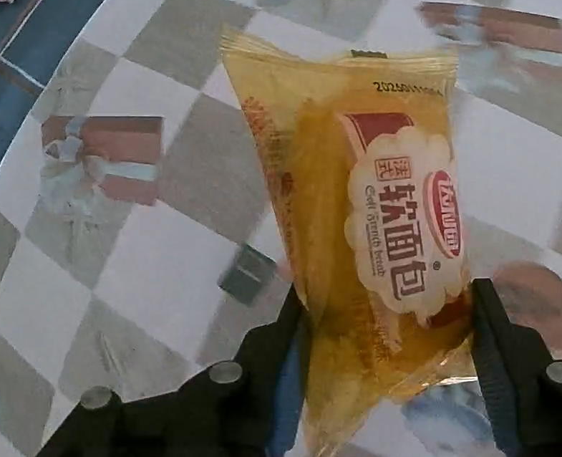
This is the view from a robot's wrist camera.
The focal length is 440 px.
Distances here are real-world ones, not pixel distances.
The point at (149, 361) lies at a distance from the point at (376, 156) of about 169 mm.
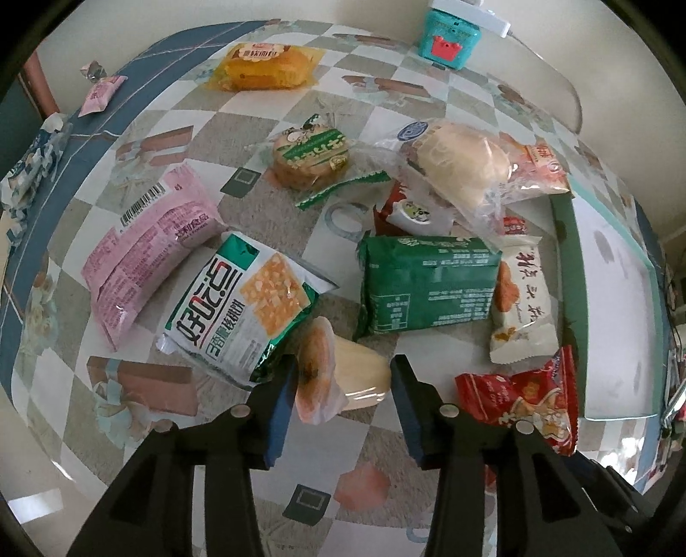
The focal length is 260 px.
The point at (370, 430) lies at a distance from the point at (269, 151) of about 195 mm.
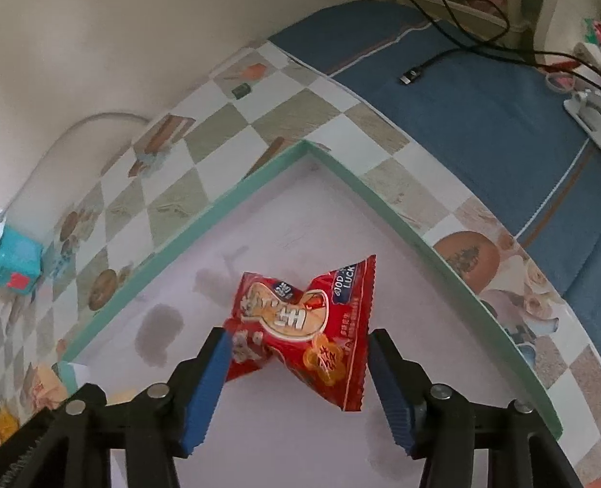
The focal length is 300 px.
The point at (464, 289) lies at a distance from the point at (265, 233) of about 133 mm.
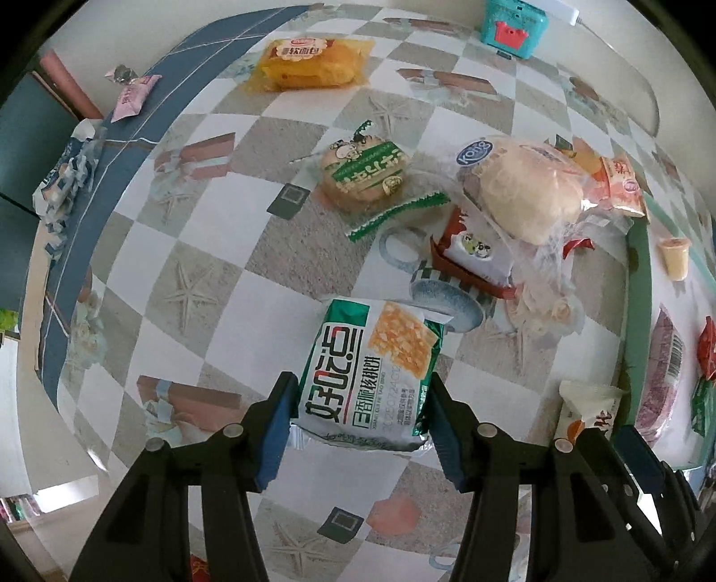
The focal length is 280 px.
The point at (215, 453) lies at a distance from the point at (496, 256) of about 143 mm.
